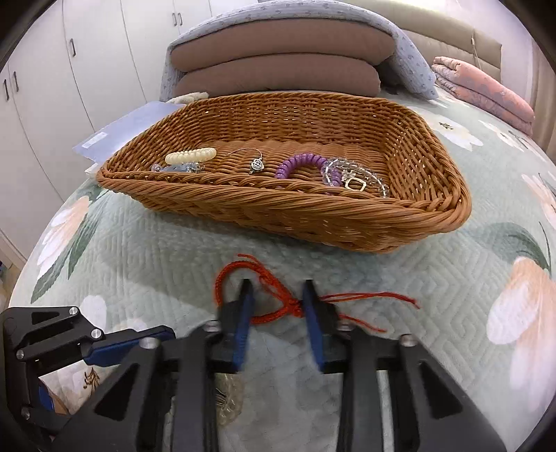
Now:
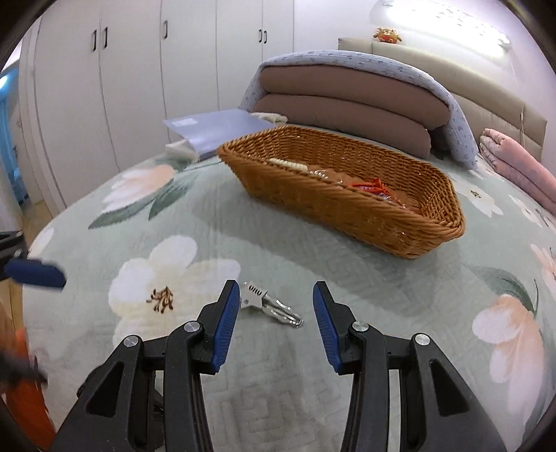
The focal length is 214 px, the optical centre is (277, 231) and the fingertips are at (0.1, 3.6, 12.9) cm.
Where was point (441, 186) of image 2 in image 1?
[409, 127]
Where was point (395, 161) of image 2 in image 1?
[336, 107]
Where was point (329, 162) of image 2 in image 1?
[251, 131]
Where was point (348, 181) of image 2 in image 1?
[276, 151]
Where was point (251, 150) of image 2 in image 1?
[144, 153]
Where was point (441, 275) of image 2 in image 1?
[435, 262]
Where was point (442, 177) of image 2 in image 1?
[407, 114]
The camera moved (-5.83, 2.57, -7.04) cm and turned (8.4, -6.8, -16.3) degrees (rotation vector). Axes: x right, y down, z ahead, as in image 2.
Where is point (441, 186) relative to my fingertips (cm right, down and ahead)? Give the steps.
Same point in image 1: (409, 127)
Lens distortion: too large to triangulate
Depth ≈ 21.5 cm
Right of the camera ≈ 21.6 cm
Down from the camera ≈ -5.9 cm
Offset = (right, down, depth) - fingertips = (21.6, -5.9, 21.5) - (0.1, 3.6, 12.9) = (21.5, -9.5, 8.6) cm
Between the fingers? no
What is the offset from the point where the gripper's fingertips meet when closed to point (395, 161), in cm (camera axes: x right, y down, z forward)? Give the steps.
Same point in image 1: (336, 107)
Lens distortion: too large to triangulate
Depth ≈ 27.4 cm
Right of the camera ≈ 17.8 cm
Down from the camera ≈ -10.6 cm
Offset = (right, down, depth) - fingertips = (17.8, -10.6, 27.4) - (0.1, 3.6, 12.9) = (17.7, -14.2, 14.5) cm
Between the fingers? no
